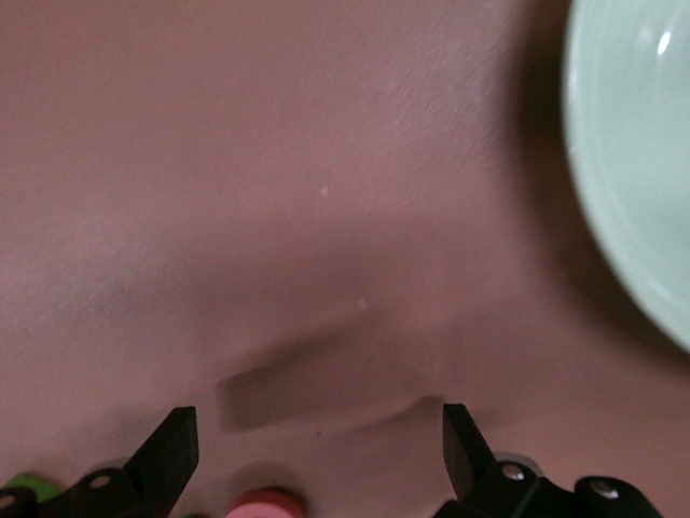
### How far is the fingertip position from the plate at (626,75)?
approx. 6.2 in

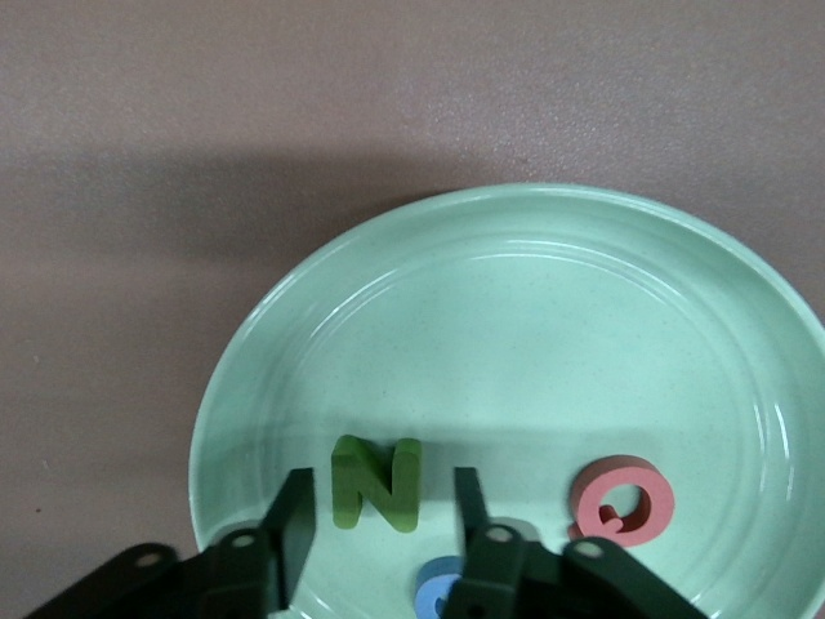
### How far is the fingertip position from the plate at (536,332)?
approx. 2.9 in

